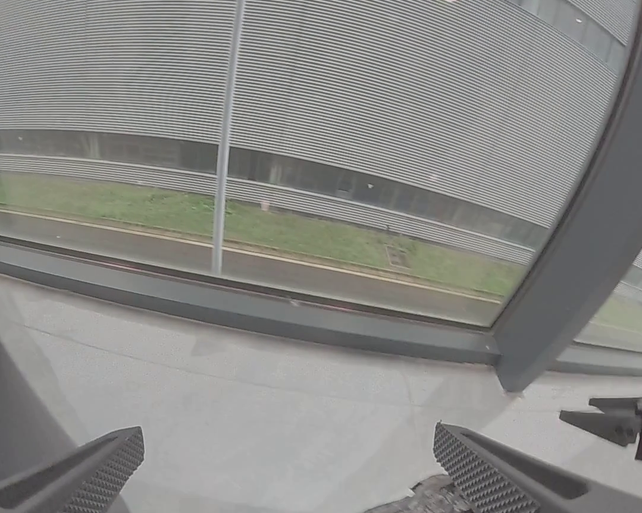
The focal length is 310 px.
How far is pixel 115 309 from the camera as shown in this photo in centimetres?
55.3

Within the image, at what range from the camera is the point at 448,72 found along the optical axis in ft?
1.437

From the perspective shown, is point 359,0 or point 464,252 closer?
point 359,0

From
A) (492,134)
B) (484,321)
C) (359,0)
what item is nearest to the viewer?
(359,0)

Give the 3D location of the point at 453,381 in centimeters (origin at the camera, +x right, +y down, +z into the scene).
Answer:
(30.4, 27.7, 64.5)

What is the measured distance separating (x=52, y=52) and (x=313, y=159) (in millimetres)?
510

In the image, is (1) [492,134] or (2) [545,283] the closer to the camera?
(1) [492,134]

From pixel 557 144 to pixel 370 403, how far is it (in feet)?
1.978

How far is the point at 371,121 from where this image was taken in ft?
1.577

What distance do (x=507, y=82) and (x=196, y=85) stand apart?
50.5 cm

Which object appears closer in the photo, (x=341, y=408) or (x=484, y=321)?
(x=341, y=408)

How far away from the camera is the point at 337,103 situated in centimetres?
46.4

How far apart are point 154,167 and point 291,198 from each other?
0.256 m

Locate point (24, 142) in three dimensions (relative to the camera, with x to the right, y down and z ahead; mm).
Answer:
(-587, -244, 435)

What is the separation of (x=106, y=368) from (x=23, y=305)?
0.280 metres

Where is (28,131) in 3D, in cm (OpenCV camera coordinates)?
(-56.3, -26.1, 42.4)

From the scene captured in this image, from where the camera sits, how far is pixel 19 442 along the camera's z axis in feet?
0.934

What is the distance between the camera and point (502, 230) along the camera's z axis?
1.944ft

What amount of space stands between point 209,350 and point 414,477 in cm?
43.6

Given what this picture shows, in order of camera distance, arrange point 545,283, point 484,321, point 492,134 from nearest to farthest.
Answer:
point 492,134 → point 545,283 → point 484,321

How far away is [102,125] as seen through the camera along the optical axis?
446 mm

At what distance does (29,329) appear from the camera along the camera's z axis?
44.4 centimetres

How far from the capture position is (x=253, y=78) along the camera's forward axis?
435mm
